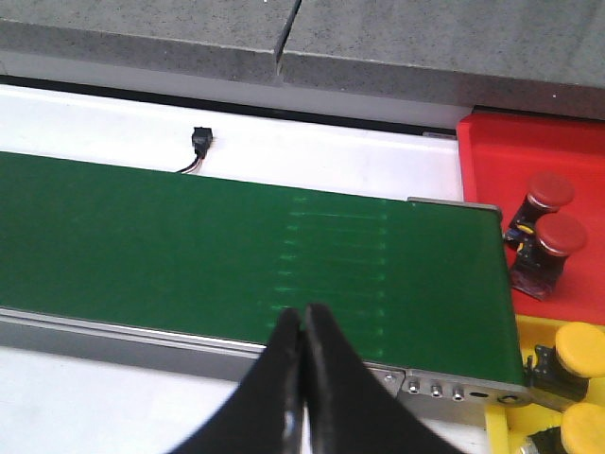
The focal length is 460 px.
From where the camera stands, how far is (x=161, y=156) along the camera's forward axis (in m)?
0.530

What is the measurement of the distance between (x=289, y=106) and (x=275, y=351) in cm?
50.7

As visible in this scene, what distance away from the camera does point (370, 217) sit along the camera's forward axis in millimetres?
385

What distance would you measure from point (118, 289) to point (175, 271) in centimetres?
4.1

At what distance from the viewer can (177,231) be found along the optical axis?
0.374 meters

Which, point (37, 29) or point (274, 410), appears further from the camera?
point (37, 29)

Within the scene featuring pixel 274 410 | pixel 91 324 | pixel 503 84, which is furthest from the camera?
pixel 503 84

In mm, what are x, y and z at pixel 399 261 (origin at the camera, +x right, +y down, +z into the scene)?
(76, 35, 357)

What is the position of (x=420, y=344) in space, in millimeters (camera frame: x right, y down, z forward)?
(81, 87, 315)

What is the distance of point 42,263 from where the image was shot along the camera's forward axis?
353 millimetres

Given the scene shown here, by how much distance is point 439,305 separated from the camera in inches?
13.14

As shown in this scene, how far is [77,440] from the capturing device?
340 millimetres

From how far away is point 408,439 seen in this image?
6.2 cm

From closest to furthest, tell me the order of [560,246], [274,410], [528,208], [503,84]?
[274,410]
[560,246]
[528,208]
[503,84]

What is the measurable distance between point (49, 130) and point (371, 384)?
586mm

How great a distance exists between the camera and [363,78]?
50.3 cm

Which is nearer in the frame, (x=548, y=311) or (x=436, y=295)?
(x=436, y=295)

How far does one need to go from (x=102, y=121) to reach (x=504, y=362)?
50.2cm

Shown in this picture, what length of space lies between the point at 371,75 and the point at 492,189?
0.583 ft

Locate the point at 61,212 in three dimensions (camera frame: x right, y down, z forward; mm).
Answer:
(-195, -3, 385)

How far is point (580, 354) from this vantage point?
0.303 metres

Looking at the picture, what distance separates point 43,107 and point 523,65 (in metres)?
0.561

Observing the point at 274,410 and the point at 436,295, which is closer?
the point at 274,410
